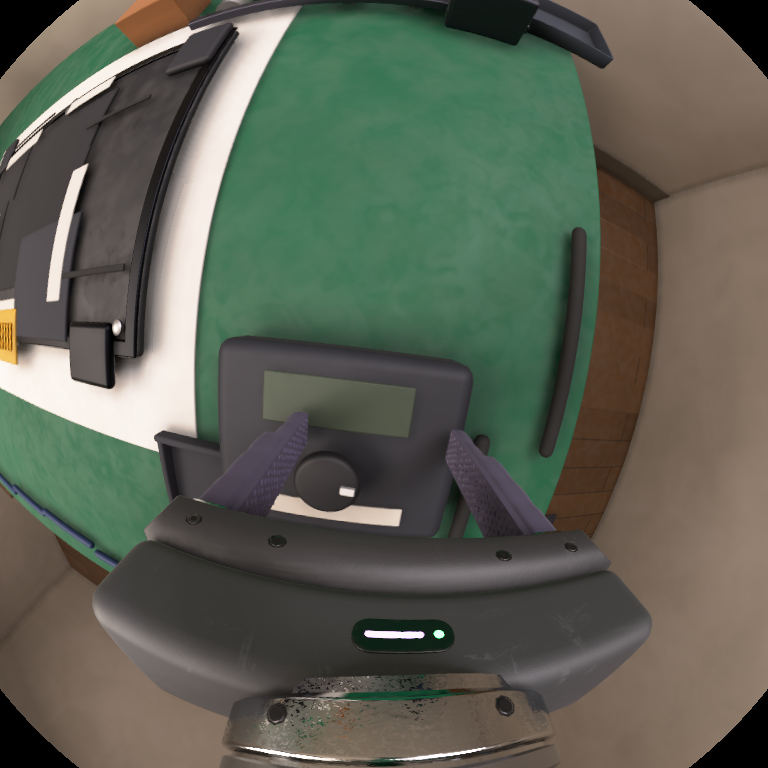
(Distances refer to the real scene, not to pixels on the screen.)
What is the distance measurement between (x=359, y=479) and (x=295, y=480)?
0.147 ft

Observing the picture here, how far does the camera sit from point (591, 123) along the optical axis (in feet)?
1.978

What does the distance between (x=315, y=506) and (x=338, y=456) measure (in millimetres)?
44

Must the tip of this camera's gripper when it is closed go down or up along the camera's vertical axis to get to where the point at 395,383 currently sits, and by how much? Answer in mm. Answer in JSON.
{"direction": "up", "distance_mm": 38}

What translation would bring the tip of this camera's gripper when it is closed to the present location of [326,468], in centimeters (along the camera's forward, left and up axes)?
(-1.5, 3.5, -1.9)

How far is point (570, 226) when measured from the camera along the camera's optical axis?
231mm

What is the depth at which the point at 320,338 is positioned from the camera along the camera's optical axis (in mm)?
248

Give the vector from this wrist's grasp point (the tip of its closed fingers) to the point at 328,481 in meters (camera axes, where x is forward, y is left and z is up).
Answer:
(-0.013, 0.034, -0.029)

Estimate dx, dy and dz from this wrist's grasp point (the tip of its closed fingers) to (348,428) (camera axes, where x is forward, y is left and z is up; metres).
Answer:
(0.004, 0.022, 0.006)

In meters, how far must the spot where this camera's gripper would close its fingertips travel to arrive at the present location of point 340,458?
0.031

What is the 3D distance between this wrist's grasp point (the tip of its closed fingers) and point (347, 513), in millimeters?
76

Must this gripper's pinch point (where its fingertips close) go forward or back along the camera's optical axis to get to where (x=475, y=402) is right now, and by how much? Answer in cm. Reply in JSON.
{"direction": "forward", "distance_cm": 5.9}

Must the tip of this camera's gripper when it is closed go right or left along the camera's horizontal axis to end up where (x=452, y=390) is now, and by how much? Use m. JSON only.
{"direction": "right", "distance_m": 0.053}

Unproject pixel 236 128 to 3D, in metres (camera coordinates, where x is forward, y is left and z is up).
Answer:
(0.197, 0.152, 0.264)

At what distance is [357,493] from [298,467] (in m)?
0.045

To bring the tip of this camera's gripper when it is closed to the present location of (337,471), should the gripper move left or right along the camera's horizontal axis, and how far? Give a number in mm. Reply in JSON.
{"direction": "left", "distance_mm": 27}

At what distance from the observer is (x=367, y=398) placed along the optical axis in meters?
0.205

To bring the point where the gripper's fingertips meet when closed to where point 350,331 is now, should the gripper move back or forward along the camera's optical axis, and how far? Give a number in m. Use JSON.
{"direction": "forward", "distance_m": 0.043}

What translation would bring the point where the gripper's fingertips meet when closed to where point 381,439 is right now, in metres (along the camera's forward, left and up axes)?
(0.010, -0.002, -0.003)

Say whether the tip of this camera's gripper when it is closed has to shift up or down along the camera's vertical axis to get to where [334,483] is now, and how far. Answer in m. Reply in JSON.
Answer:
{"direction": "down", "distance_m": 0.030}
